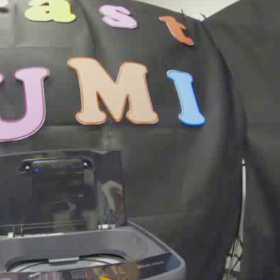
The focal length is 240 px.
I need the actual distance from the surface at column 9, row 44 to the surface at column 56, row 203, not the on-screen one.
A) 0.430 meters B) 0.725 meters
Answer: B) 0.725 meters
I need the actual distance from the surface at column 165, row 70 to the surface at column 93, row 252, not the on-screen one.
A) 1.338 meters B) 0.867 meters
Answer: B) 0.867 meters
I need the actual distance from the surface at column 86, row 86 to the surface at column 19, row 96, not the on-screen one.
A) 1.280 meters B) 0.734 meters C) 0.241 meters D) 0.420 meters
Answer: C) 0.241 meters
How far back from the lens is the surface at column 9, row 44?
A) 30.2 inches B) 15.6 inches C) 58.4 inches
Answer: A) 30.2 inches
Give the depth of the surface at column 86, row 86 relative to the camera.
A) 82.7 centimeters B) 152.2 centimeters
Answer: A) 82.7 centimeters
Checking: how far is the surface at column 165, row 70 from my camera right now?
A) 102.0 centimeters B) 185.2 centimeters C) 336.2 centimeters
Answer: A) 102.0 centimeters
